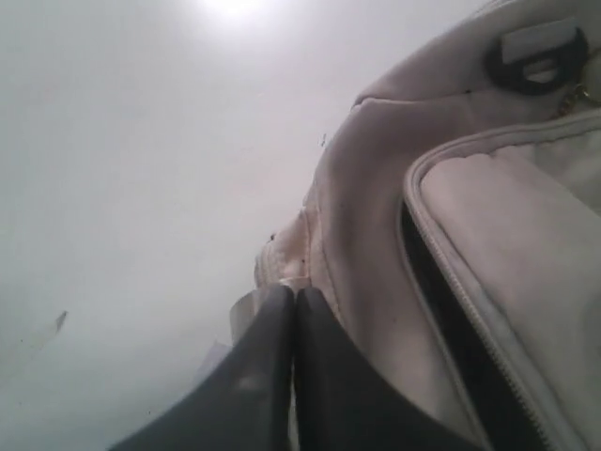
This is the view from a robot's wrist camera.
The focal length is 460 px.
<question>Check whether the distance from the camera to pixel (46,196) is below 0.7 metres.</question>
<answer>yes</answer>
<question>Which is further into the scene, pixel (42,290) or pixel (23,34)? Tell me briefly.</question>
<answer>Pixel (23,34), by depth.</answer>
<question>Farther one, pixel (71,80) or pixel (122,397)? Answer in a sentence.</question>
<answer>Pixel (71,80) is more distant.</answer>
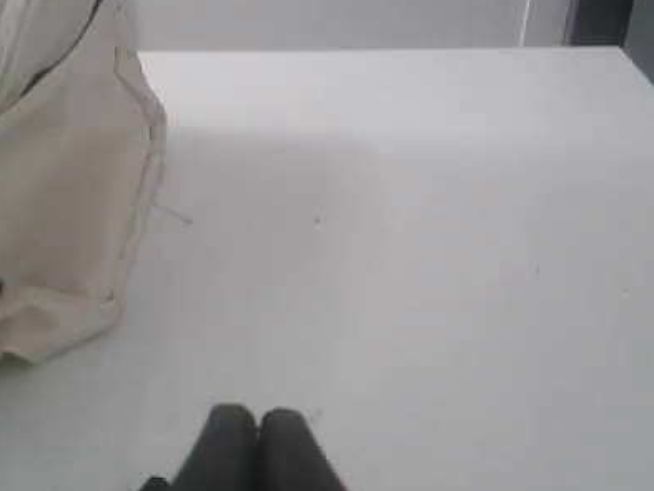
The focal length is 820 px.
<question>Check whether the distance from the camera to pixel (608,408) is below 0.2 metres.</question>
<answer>no</answer>
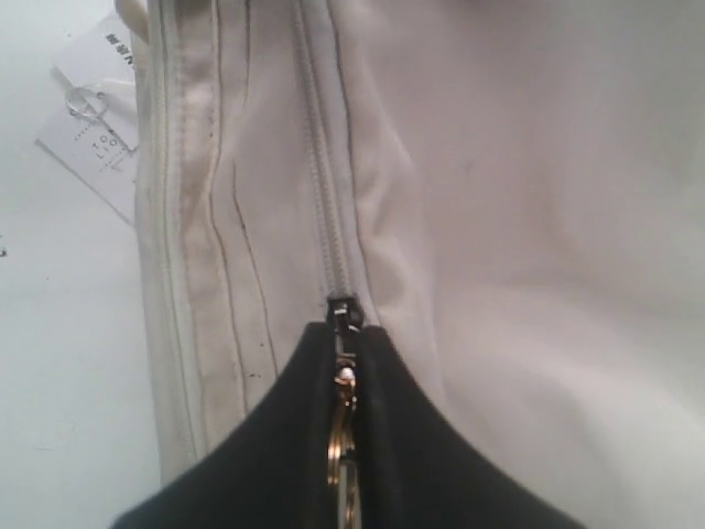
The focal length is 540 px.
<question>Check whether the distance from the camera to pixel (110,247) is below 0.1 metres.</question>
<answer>no</answer>
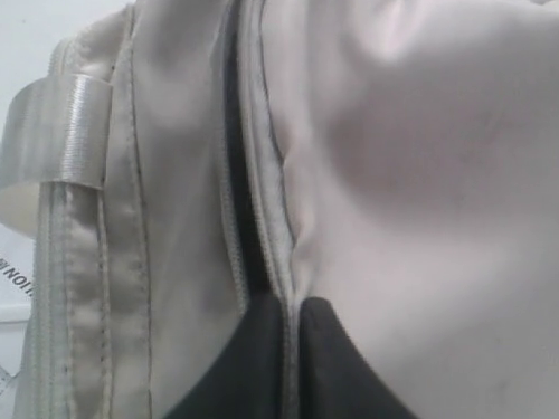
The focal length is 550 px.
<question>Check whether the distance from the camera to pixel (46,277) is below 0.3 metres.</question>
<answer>yes</answer>
